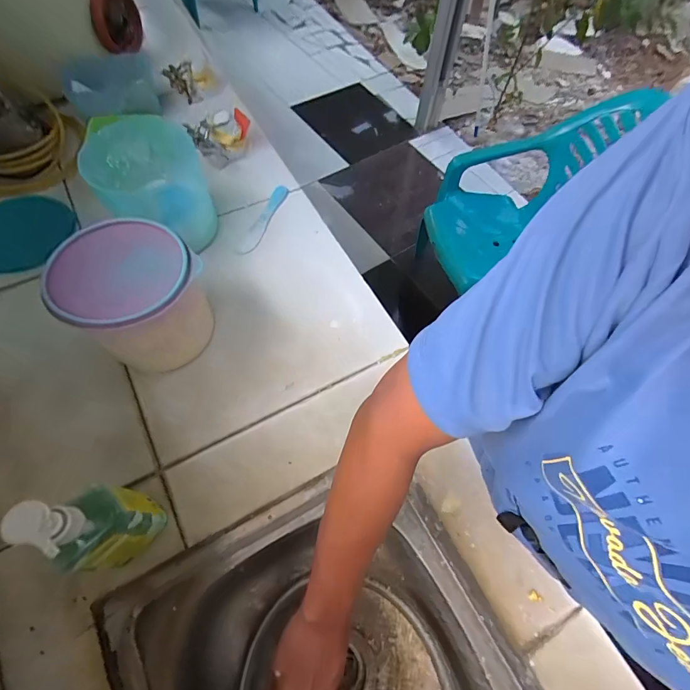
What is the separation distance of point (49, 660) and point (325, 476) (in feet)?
1.155

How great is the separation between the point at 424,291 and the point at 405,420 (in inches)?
62.63

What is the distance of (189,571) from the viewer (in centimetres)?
47.3

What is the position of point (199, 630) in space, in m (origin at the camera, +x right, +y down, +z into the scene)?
(-0.177, 0.349, 0.472)

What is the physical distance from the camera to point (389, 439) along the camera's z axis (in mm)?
298

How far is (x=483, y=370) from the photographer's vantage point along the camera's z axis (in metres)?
0.237

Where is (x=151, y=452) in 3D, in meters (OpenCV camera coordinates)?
(-0.267, 0.149, 0.541)

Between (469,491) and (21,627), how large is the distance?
21.47 inches

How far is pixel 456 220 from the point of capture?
142.4 centimetres

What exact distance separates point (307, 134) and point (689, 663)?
2.501 meters

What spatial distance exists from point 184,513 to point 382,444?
1.117ft

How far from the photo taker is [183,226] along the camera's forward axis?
0.672 meters

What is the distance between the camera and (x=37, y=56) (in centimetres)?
76.5

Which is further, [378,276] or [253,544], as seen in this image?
[378,276]

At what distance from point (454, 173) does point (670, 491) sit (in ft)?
4.697

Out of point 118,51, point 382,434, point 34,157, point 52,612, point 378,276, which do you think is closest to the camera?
point 382,434

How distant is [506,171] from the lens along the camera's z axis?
2.280 m

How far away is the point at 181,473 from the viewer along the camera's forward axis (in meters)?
0.522

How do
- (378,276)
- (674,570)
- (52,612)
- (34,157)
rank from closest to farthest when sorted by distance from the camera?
(674,570), (52,612), (34,157), (378,276)

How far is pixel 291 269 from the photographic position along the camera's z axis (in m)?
0.681

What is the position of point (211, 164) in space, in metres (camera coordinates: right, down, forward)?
(-0.265, -0.359, 0.783)

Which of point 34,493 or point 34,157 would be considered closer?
point 34,493

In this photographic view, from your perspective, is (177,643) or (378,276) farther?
(378,276)
